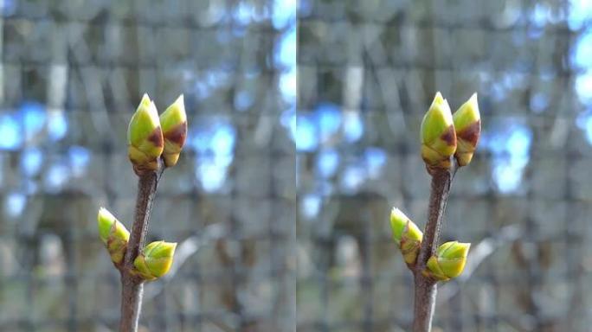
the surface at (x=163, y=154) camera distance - 19.9 centimetres.
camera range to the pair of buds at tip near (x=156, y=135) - 19.6 centimetres.
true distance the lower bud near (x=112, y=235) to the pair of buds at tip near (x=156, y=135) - 3.1 centimetres.
